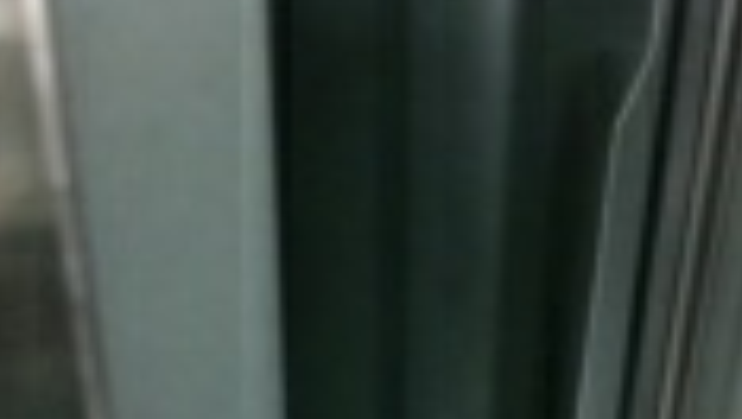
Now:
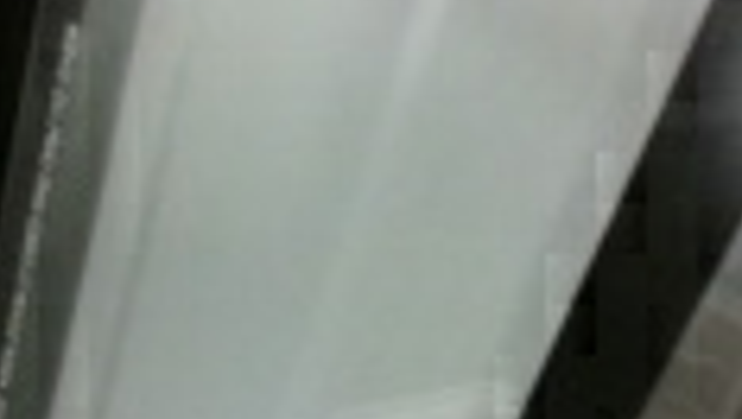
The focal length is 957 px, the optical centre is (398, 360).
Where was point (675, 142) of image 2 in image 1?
out of view
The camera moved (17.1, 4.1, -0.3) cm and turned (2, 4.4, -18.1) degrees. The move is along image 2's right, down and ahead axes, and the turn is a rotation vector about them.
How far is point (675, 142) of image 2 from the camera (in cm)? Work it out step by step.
Match in image 1: out of view, so can't triangulate
Depth: about 13.4 cm
